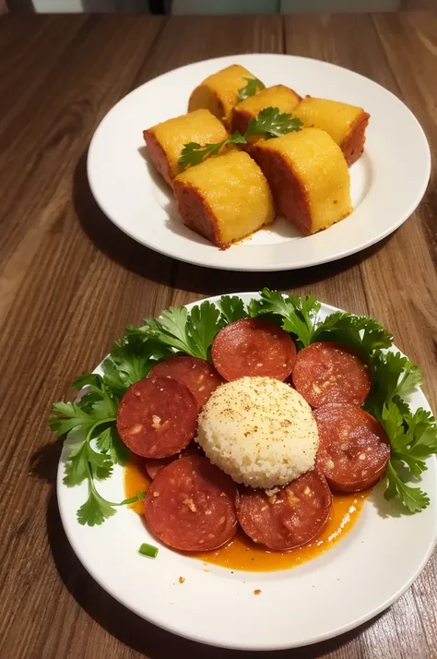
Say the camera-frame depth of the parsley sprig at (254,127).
25.8 inches
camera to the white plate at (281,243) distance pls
24.0 inches
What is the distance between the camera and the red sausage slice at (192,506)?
18.2 inches
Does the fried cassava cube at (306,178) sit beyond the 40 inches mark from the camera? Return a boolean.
false
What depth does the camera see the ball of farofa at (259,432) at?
18.7 inches
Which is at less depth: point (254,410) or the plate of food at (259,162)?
point (254,410)
